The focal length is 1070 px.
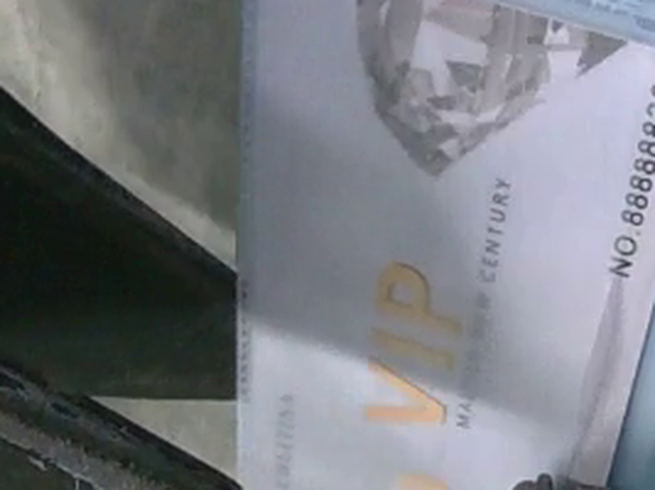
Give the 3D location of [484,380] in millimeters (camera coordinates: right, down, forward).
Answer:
(21, 18, 143)

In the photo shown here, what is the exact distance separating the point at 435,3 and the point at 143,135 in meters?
0.087

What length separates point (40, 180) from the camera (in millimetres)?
157

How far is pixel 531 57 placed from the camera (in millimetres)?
123

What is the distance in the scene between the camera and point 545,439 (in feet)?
0.457

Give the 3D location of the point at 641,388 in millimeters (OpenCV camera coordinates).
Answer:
(38, 17, 127)

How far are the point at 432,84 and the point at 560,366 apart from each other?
38 mm

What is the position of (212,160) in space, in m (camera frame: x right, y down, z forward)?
(-0.018, -0.014, 0.194)

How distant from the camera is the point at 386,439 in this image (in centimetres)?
15.8

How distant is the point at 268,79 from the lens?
154mm

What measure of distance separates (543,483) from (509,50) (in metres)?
0.056

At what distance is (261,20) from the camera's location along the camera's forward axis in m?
0.153

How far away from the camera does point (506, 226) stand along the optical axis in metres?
0.133

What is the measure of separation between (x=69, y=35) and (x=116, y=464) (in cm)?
11.3

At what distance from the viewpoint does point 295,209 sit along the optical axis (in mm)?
156

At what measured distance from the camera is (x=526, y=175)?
0.129 meters
